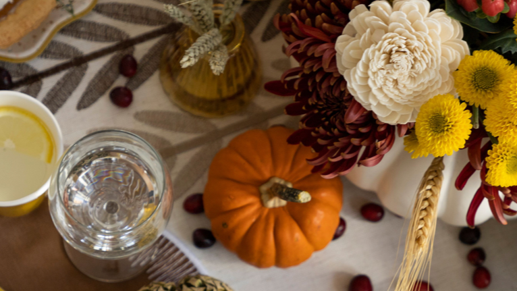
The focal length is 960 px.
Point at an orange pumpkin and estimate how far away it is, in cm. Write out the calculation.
Pixel: (270, 199)
Endpoints: (223, 149), (316, 249)
Apparent size = √((316 - 223)² + (249 - 149)²) = 137 px
Physical size ≈ 9.9 cm
Depth = focal length × physical size / apparent size = 960 × 9.9 / 137 = 69.4 cm
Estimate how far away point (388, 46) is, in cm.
48.5
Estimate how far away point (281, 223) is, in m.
0.693
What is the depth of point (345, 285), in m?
0.742
